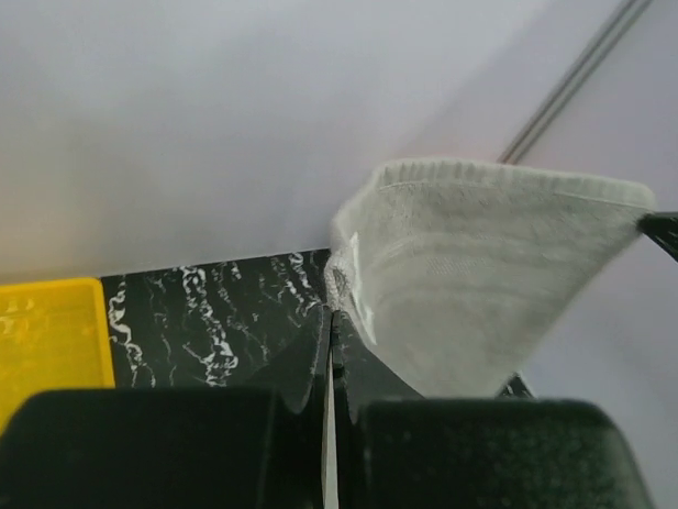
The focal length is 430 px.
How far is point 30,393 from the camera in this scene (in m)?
0.569

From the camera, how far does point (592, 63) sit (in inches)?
30.78

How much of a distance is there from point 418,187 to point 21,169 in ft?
1.628

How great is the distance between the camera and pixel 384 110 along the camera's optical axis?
27.03 inches

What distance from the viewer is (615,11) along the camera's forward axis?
725 millimetres

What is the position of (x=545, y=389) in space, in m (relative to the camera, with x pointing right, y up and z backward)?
(0.449, -0.294, -0.920)

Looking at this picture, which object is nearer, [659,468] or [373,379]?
[373,379]

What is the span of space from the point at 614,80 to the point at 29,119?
89.8 cm

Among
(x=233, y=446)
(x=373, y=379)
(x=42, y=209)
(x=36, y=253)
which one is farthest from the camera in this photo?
(x=36, y=253)

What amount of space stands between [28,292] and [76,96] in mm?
308

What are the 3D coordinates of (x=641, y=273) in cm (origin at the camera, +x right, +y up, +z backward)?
(54.3, -3.4, -76.3)

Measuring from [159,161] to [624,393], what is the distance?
905 millimetres

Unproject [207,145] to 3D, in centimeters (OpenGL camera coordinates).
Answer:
(-18.4, 15.1, -59.7)

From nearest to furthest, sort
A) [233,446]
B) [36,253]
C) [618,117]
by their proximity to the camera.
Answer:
[233,446], [36,253], [618,117]

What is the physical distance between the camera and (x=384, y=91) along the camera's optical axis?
2.146 feet

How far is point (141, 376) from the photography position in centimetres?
63.7

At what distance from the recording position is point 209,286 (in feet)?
2.557

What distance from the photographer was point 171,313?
0.718m

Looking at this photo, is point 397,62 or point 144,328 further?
point 144,328

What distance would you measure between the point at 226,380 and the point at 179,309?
152 millimetres

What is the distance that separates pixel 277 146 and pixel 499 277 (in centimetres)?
43.8

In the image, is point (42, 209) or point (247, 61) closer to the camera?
point (247, 61)

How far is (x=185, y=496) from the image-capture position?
0.029 metres
